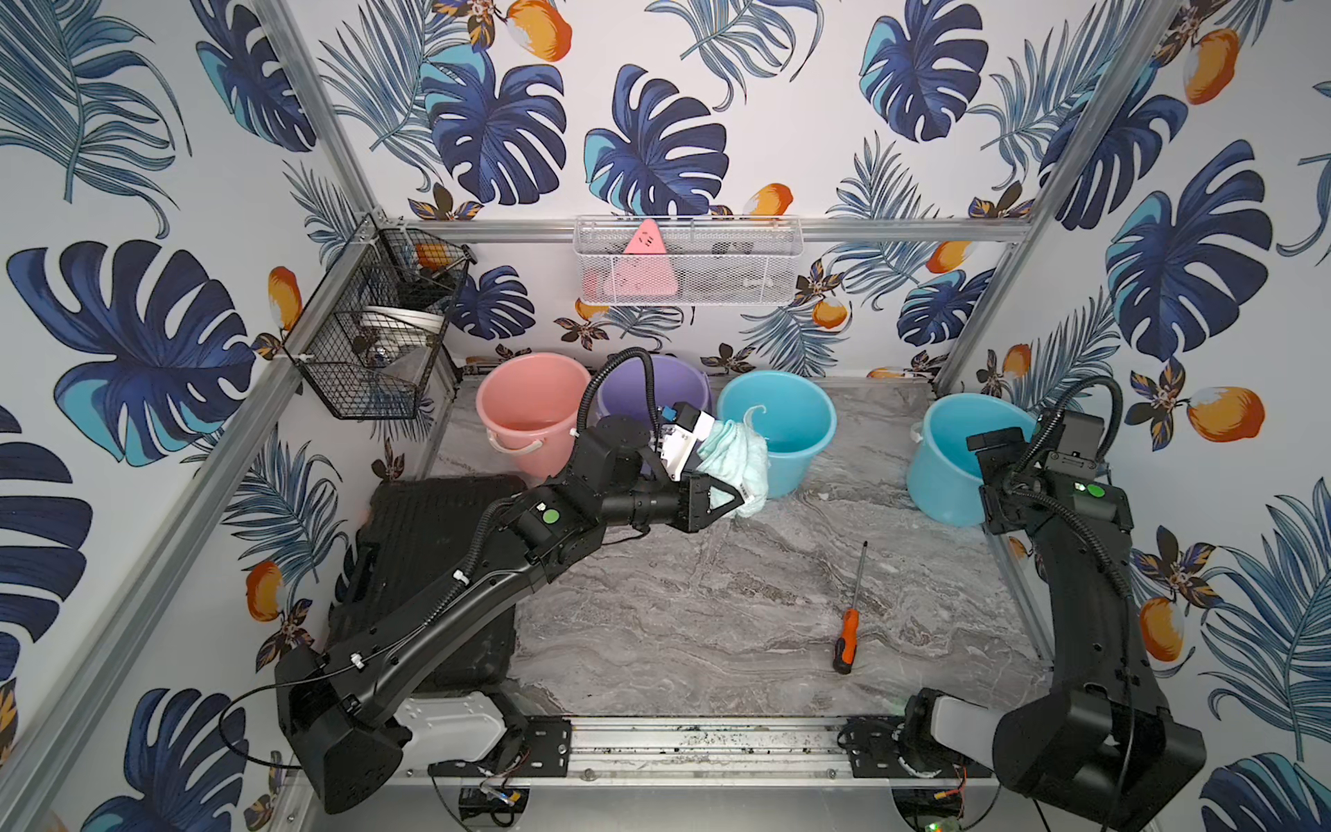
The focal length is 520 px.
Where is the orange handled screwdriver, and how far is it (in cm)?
(844, 658), 81.9 cm
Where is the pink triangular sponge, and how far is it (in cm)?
(643, 268), 92.4 cm
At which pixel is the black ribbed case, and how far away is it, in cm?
(410, 534), 89.6 cm
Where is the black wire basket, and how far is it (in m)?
(369, 344), 0.850 m
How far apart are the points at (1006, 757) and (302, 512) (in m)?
0.925
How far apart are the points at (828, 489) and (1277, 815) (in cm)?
67.0
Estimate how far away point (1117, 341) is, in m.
0.776
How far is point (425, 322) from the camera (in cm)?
83.7
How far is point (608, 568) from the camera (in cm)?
94.3
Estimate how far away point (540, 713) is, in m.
0.796
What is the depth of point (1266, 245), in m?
0.578
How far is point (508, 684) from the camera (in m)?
0.824
